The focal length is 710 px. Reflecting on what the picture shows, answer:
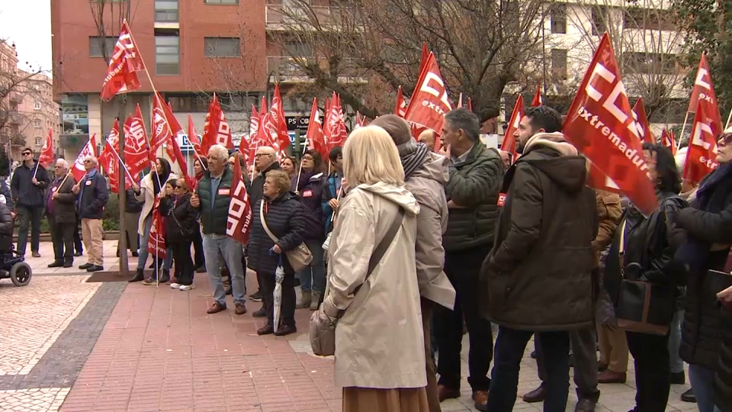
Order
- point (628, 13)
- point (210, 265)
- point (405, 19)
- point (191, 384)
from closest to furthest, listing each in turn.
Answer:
point (191, 384) < point (210, 265) < point (405, 19) < point (628, 13)

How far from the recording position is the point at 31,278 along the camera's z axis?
11.7 m

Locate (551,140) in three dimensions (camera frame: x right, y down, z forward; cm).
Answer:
(107, -38, 410)

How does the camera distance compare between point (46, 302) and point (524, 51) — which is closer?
point (46, 302)

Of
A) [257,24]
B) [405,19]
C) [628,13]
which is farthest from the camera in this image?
[257,24]

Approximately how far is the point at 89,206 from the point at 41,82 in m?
20.5

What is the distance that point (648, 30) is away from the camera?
2781 cm

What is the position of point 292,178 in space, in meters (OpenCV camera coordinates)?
(-1.00, -0.38, 9.64)

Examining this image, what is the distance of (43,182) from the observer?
1419cm

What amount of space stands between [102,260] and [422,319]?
10.3m

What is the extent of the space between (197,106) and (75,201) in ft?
98.4

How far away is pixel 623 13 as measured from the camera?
1011 inches

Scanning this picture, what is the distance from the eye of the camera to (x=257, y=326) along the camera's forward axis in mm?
8039

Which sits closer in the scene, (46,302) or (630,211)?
(630,211)

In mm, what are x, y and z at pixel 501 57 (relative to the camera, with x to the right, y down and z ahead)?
(2524, -2766, 13227)

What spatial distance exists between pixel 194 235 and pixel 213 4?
32664mm

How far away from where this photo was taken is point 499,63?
41.4 ft

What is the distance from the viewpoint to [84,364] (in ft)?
21.2

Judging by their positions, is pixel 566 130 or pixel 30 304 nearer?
pixel 566 130

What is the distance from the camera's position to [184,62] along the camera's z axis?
41.2 m

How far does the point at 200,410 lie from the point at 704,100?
5471 millimetres

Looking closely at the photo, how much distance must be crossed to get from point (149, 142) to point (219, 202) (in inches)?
230

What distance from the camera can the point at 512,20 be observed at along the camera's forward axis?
1148cm
